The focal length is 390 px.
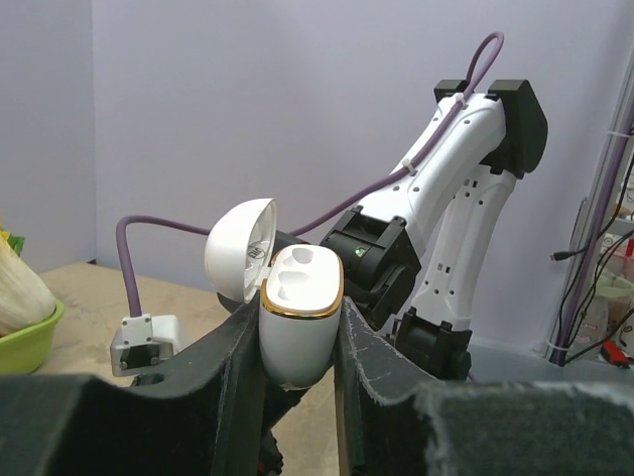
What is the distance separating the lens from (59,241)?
857 millimetres

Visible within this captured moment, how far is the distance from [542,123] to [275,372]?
441 millimetres

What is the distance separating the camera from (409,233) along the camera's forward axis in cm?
33.0

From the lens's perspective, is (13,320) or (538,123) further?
(13,320)

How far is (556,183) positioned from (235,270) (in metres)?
0.739

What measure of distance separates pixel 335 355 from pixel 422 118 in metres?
0.672

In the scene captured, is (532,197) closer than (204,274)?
Yes

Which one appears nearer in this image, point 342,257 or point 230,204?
point 342,257

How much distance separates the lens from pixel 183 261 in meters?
0.902

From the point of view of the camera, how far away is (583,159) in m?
0.664

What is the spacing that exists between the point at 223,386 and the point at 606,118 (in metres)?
0.792

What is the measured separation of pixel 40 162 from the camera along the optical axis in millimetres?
778

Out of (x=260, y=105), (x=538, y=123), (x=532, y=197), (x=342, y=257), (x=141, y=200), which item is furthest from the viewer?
(x=141, y=200)

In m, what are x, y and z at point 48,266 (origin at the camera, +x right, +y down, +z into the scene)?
(-0.573, 0.062, 0.840)

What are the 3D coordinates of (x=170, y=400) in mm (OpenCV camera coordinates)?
(-18, 20, 47)

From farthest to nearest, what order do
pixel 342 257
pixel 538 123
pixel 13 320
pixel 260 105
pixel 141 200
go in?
1. pixel 141 200
2. pixel 260 105
3. pixel 13 320
4. pixel 538 123
5. pixel 342 257

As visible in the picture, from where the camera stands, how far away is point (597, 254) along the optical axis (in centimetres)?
66.8

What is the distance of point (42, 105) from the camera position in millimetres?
762

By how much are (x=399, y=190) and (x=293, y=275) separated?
0.255m

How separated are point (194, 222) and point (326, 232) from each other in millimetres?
302

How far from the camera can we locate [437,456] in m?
0.033

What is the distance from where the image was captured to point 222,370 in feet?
0.257

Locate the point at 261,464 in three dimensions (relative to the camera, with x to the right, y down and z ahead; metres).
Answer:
(-0.040, 0.165, 0.283)
